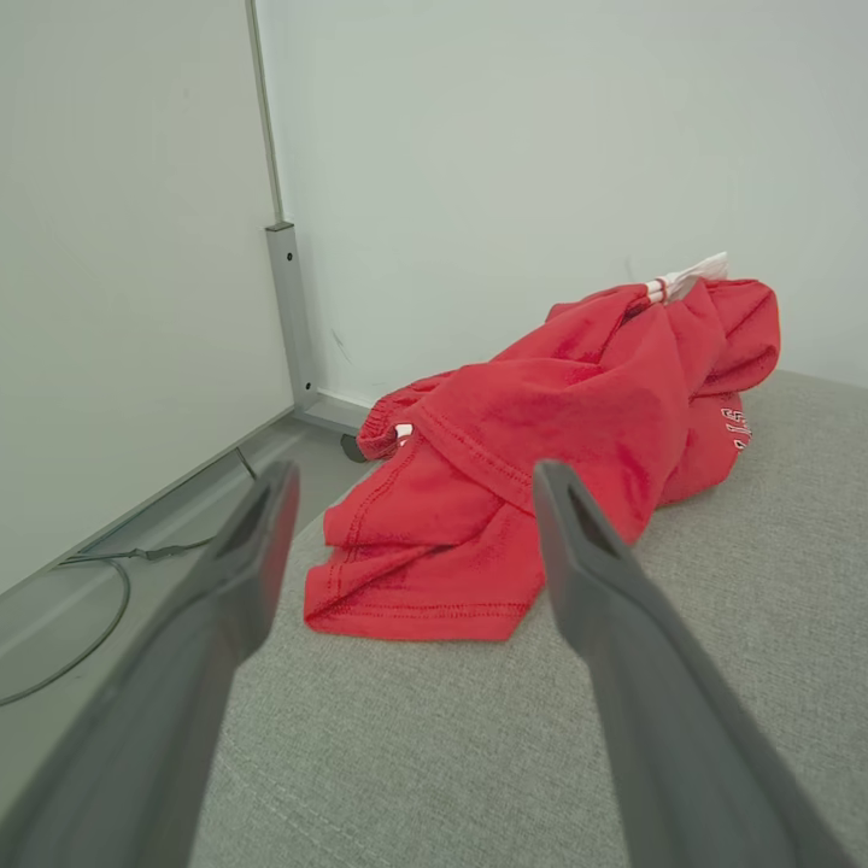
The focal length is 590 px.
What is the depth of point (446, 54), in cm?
65.9
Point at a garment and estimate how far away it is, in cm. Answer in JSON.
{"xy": [605, 396], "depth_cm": 29.0}
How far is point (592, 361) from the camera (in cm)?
34.8
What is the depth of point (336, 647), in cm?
28.6
